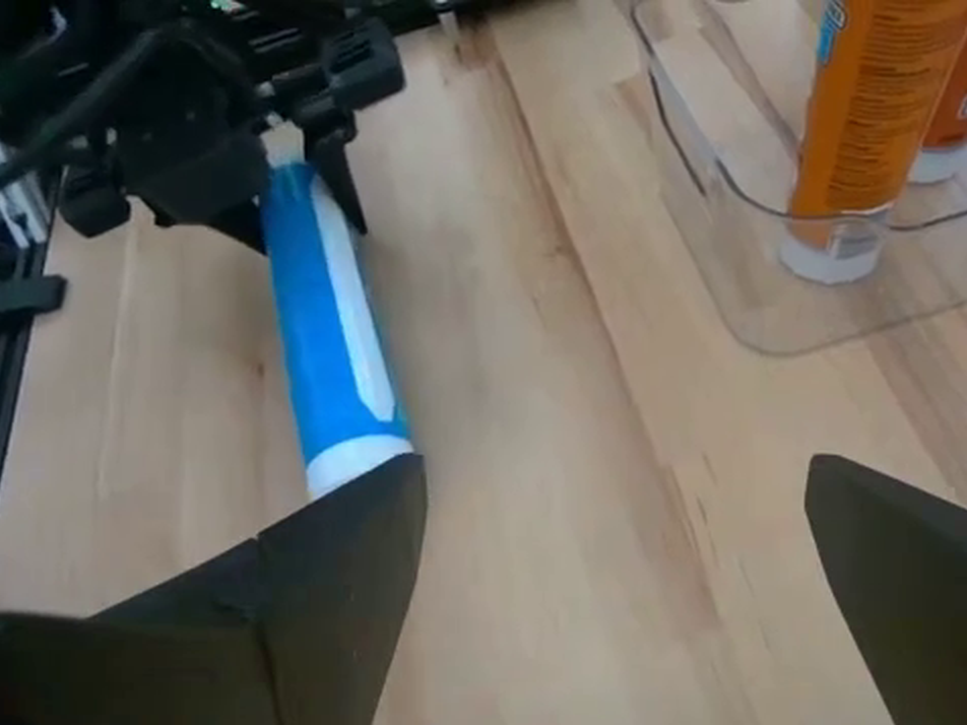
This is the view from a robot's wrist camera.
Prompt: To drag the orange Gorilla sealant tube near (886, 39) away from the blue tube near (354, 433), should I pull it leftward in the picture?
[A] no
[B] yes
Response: A

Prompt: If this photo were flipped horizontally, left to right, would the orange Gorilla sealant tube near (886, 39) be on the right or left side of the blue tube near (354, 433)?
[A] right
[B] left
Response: B

